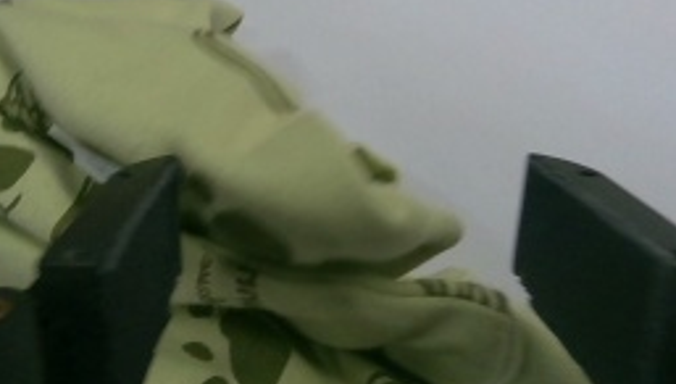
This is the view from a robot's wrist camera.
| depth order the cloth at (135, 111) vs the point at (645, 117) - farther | the point at (645, 117) |
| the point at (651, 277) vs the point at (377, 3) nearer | the point at (651, 277) |
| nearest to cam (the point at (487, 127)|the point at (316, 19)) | the point at (487, 127) |
